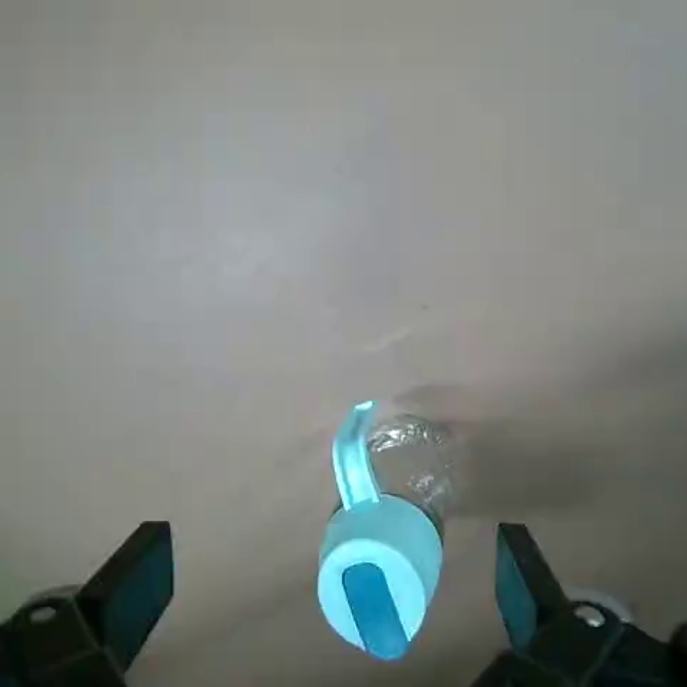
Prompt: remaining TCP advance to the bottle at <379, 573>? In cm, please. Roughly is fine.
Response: Roughly 10 cm ahead of the tips.

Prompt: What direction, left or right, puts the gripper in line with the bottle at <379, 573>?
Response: My answer: right.

